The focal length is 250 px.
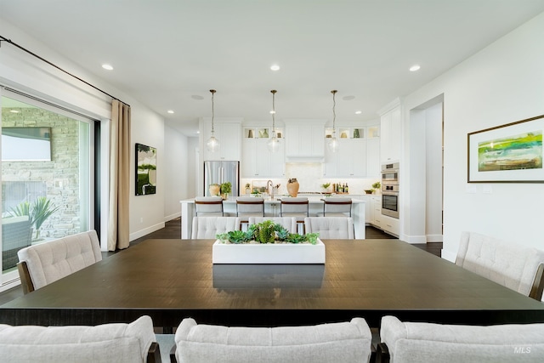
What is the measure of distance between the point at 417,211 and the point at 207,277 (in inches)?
190

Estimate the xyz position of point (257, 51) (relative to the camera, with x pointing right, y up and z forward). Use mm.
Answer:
(-180, 1667, 3172)

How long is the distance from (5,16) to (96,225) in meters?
3.08

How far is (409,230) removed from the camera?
4.87 m

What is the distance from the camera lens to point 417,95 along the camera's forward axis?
15.0 feet

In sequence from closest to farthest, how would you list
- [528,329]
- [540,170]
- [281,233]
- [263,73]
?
1. [528,329]
2. [281,233]
3. [540,170]
4. [263,73]

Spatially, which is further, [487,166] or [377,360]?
[487,166]

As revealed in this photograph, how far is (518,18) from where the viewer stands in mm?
2578

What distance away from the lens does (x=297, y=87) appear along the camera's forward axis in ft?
14.3

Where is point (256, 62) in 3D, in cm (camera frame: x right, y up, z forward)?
(-22, 167, 347)

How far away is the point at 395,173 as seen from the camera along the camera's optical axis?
5.23 m

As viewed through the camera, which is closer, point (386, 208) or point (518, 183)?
point (518, 183)

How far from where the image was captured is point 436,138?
5.06 metres

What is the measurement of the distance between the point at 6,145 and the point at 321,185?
20.6 ft

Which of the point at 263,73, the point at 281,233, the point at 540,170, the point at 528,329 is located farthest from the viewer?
the point at 263,73

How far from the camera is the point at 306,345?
0.52 meters

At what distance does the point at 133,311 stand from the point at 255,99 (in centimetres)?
467

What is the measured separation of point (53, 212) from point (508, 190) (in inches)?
231

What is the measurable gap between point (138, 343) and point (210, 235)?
1.89m

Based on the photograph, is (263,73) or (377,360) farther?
(263,73)

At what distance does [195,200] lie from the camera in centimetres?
402

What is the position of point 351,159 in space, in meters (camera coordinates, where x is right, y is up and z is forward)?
(2.20, 0.61, 6.85)

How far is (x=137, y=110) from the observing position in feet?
17.1
